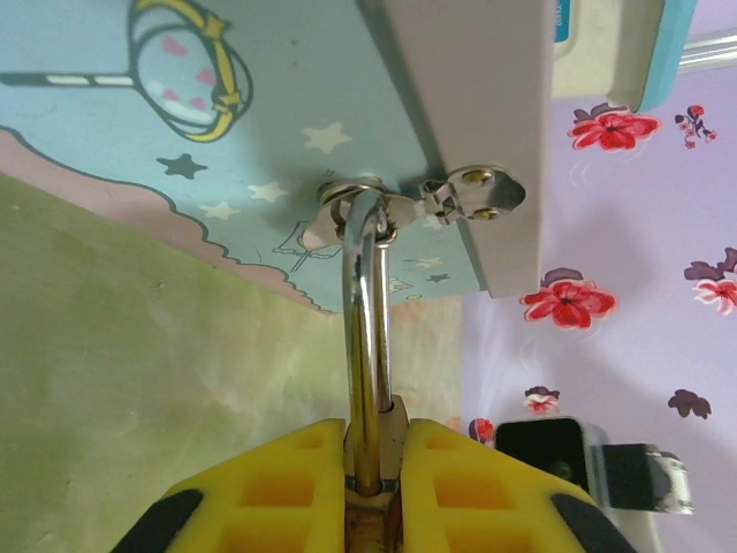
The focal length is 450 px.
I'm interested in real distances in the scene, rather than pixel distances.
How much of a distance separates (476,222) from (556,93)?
0.294 metres

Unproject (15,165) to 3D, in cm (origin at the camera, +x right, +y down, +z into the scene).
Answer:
(-6.0, -1.9, 7.6)

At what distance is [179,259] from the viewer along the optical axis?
11.7 cm

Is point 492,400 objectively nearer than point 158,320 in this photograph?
No

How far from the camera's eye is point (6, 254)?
7.8 centimetres

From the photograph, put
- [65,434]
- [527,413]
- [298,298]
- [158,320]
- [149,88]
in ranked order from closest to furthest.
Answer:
1. [149,88]
2. [65,434]
3. [158,320]
4. [298,298]
5. [527,413]

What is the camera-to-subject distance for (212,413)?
12.7cm

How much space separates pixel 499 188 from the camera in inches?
3.23

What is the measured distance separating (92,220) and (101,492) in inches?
2.22

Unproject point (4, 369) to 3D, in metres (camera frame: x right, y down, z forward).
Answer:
(-0.062, 0.016, 0.077)

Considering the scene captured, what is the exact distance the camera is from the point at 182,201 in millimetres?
91

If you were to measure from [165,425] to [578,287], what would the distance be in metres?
0.608

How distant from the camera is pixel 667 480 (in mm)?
171

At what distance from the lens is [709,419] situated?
522 millimetres

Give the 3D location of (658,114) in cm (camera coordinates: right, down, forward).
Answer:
(42.3, -23.6, 65.4)

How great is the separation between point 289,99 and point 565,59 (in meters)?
0.315

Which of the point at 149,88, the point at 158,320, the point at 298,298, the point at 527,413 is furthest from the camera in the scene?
the point at 527,413

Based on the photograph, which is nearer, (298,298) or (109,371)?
(109,371)

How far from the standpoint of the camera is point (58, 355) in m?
0.085

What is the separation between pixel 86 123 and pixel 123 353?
2.07 inches

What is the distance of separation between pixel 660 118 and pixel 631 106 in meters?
0.418

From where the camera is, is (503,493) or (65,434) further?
(65,434)

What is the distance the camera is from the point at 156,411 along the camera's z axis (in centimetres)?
10.7
